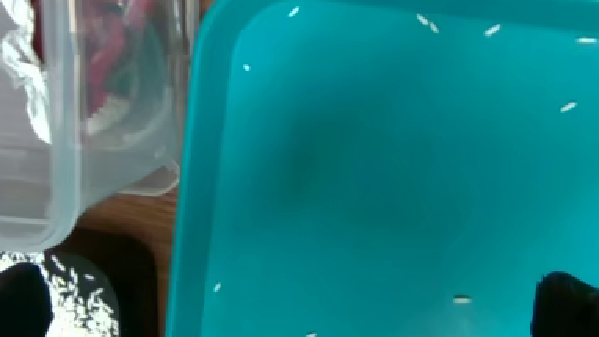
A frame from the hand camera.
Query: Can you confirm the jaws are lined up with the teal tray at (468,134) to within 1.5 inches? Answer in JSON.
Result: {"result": false}
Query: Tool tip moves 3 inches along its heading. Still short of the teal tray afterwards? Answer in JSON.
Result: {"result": true}
